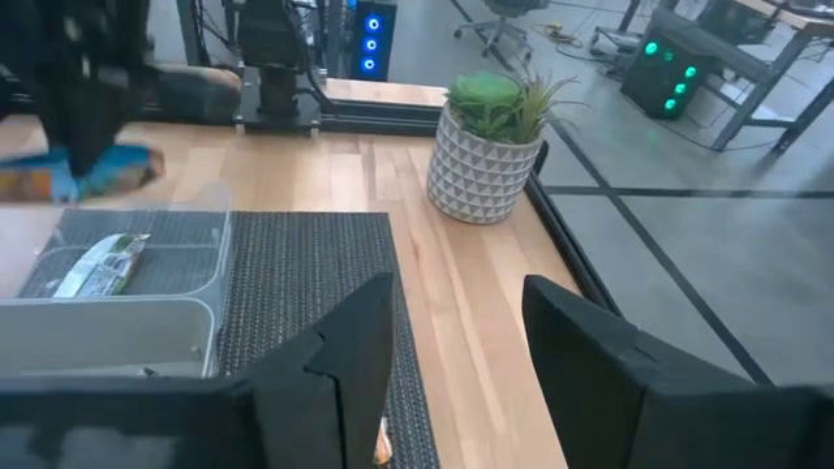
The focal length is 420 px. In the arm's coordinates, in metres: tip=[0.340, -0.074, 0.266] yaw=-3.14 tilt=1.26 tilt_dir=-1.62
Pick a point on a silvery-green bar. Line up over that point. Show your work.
Silvery-green bar: pixel (98, 266)
Spot straight below the gripper: below the image
Gap right in the image ≈ -0.269 m
Gap up in the image ≈ 0.201 m
Image right, in the arm's axes = (cos(yaw), sin(yaw)) = (cos(-3.14), sin(-3.14)) = (-1.000, -0.002)
Image up, in the arm's axes = (-sin(yaw), cos(yaw)) = (0.002, -1.000)
Move = gap right * image right + gap up * image up = -0.269 * (-1.000, -0.002) + 0.201 * (0.002, -1.000) = (0.269, -0.200) m
Target = tip + move = (0.340, -0.074) + (0.269, -0.200) = (0.609, -0.274) m
Distance to move = sqrt(0.269^2 + (-0.200)^2) = 0.335 m
Already lined up (within 0.02 m)? 0.335 >= 0.02, so no
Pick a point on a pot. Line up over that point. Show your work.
Pot: pixel (485, 162)
Spot straight below the gripper: below the image
Gap right in the image ≈ 0.091 m
Gap up in the image ≈ 0.356 m
Image right, in the arm's axes = (cos(yaw), sin(yaw)) = (cos(-3.14), sin(-3.14)) = (-1.000, -0.002)
Image up, in the arm's axes = (-sin(yaw), cos(yaw)) = (0.002, -1.000)
Move = gap right * image right + gap up * image up = 0.091 * (-1.000, -0.002) + 0.356 * (0.002, -1.000) = (-0.090, -0.356) m
Target = tip + move = (0.340, -0.074) + (-0.090, -0.356) = (0.250, -0.430) m
Distance to move = sqrt((-0.090)^2 + (-0.356)^2) = 0.367 m
Already lined up (within 0.02 m)? 0.367 >= 0.02, so no
